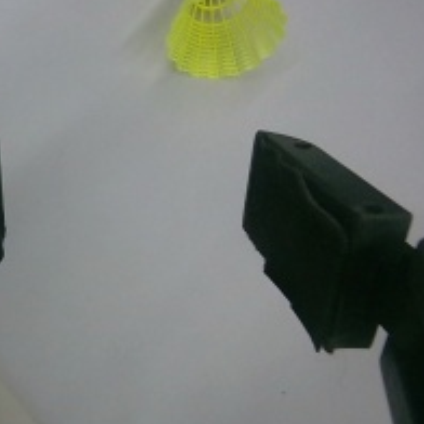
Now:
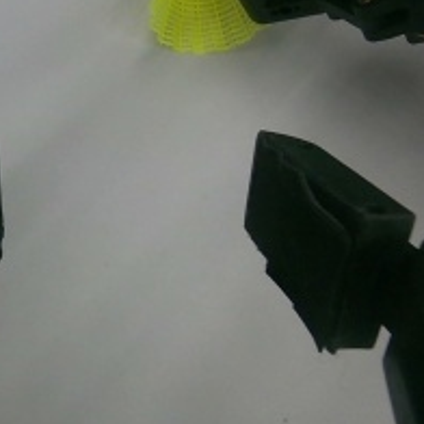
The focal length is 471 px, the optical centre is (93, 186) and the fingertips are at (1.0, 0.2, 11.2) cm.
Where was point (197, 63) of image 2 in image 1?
[210, 87]
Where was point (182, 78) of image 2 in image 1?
[196, 100]
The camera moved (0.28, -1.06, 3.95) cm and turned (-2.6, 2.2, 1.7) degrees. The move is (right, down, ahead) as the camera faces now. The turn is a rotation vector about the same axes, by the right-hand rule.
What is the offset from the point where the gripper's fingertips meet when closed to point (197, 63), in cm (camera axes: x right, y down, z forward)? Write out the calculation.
In image 1: (210, 87)
Lens distortion: small
With the camera's turn undone = (210, 87) rotated by (2.6, -2.2, -1.7) degrees = (189, 62)
Disparity in x = 189 − 197 = -8 px, too small to triangulate
Estimated depth ≈ 24.9 cm
Right of the camera = (x − centre x) × depth / focal length = (197 − 93) × 24.9 / 471 = 5.5 cm
Down from the camera = (y − centre y) × depth / focal length = (63 − 186) × 24.9 / 471 = -6.5 cm
Offset = (right, down, depth) − fingertips = (5.5, -6.5, 24.9) − (1.0, 0.2, 11.2) = (4.5, -6.7, 13.7) cm
Between the fingers? no
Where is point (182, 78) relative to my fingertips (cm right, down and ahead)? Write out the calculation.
In image 1: (196, 100)
Lens distortion: small
With the camera's turn undone = (196, 100) rotated by (2.6, -2.2, -1.7) degrees = (175, 76)
Disparity in x = 175 − 182 = -7 px, too small to triangulate
Estimated depth ≈ 24.6 cm
Right of the camera = (x − centre x) × depth / focal length = (182 − 93) × 24.6 / 471 = 4.6 cm
Down from the camera = (y − centre y) × depth / focal length = (78 − 186) × 24.6 / 471 = -5.6 cm
Offset = (right, down, depth) − fingertips = (4.6, -5.6, 24.6) − (1.0, 0.2, 11.2) = (3.6, -5.8, 13.4) cm
Between the fingers? no
